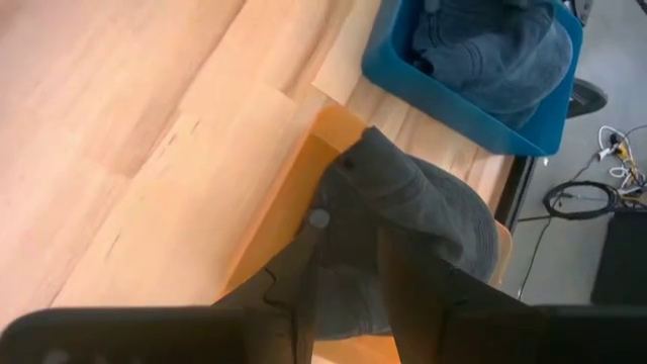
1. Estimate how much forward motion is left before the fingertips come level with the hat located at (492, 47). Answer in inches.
9.9in
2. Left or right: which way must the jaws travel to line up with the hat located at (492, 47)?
right
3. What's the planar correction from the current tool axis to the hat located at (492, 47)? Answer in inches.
6.2in to the right, then 2.7in up
